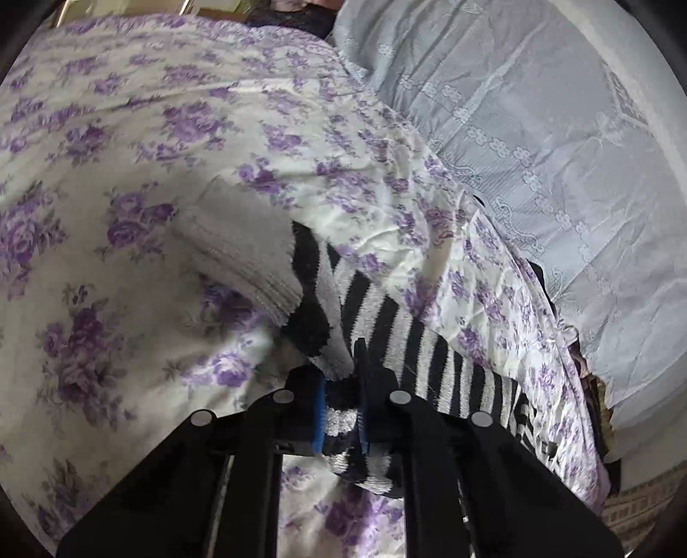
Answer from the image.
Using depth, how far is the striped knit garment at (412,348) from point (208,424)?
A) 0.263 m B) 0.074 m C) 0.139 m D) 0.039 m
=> C
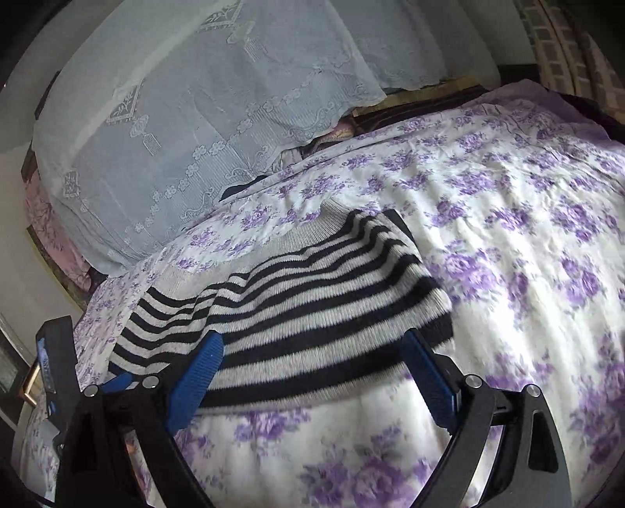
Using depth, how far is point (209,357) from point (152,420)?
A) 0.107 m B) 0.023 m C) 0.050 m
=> C
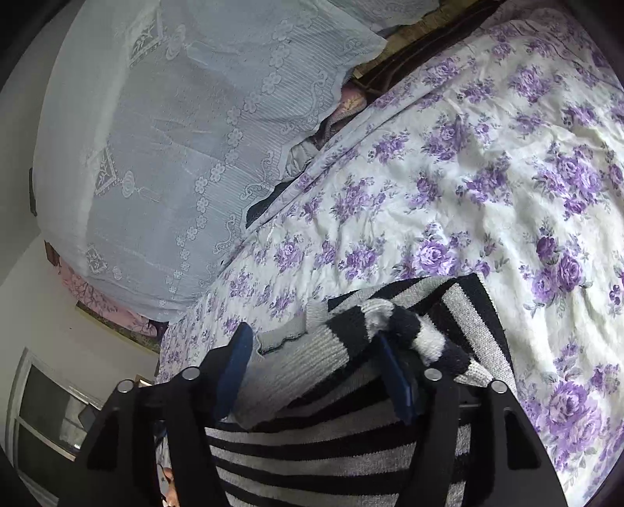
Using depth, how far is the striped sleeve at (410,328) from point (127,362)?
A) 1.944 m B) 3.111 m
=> A
